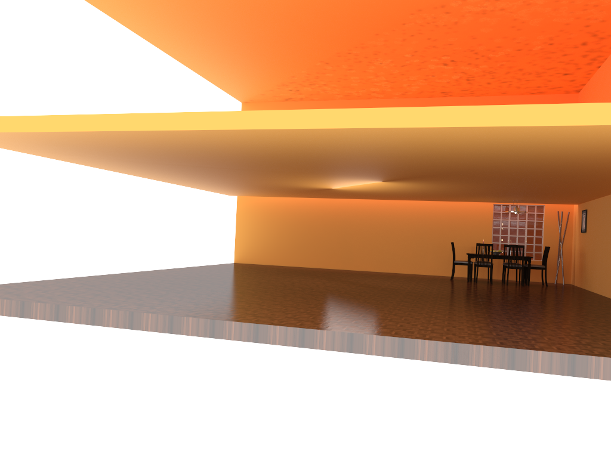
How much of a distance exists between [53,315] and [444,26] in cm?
693

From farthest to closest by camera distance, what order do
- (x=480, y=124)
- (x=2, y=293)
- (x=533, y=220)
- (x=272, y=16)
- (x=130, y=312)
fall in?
(x=533, y=220), (x=272, y=16), (x=2, y=293), (x=130, y=312), (x=480, y=124)

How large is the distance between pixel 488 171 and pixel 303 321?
133 inches

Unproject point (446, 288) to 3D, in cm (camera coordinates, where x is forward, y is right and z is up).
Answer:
(898, 238, -102)

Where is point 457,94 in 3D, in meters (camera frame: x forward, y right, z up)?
(12.14, 3.50, 3.09)

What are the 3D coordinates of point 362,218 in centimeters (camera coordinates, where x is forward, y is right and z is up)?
(1289, 139, 25)

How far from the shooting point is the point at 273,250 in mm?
13496

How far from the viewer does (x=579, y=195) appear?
366 inches

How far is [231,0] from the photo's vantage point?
7.75 metres

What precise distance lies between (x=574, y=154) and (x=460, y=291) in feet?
12.6

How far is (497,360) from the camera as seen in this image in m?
4.09

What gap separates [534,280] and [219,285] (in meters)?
7.55

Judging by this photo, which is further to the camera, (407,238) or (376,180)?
(407,238)

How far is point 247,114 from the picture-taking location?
471 centimetres

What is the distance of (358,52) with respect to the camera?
9.71 meters

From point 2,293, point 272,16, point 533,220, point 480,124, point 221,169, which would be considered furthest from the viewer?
point 533,220

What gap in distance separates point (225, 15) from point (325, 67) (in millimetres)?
2846

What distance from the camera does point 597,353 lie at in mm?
3999

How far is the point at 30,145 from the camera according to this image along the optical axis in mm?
6266

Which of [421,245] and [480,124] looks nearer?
[480,124]

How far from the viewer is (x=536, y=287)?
1029 cm

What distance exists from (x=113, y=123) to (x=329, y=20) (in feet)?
14.9

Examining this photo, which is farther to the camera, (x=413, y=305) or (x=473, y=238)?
(x=473, y=238)
